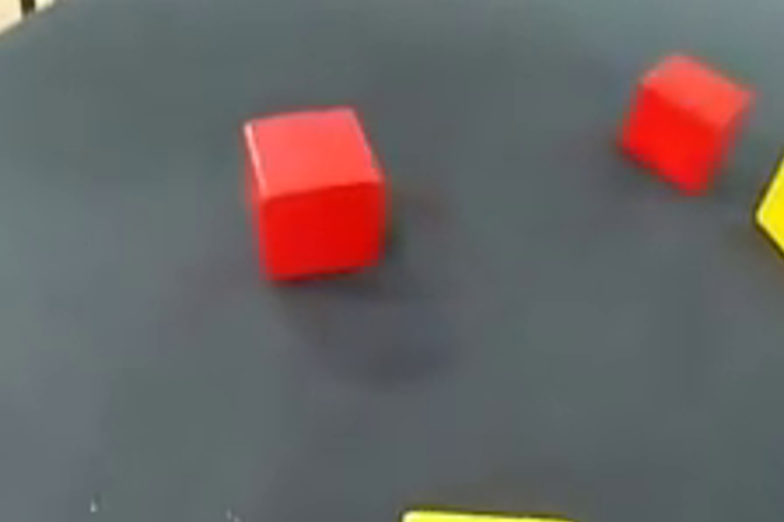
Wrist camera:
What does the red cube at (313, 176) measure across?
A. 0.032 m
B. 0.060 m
A. 0.032 m
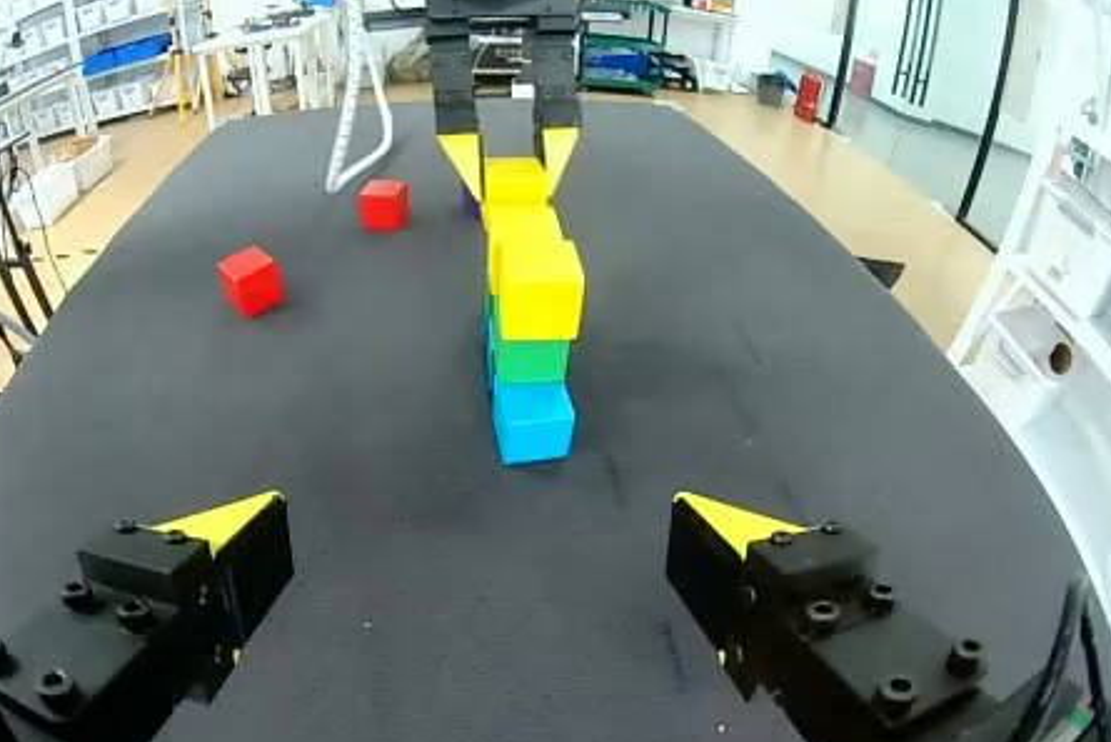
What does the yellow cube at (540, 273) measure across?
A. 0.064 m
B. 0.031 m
B. 0.031 m
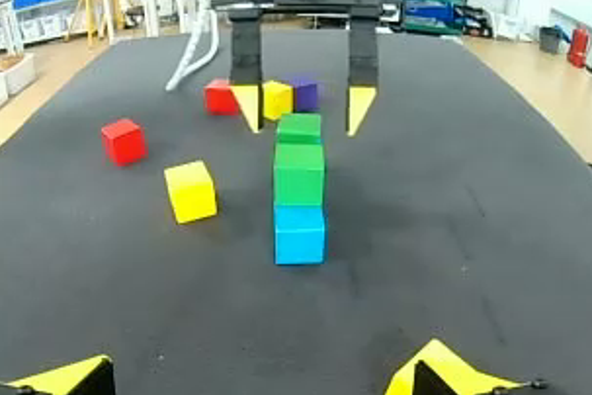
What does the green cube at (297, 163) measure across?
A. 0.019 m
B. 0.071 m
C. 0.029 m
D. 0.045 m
C. 0.029 m
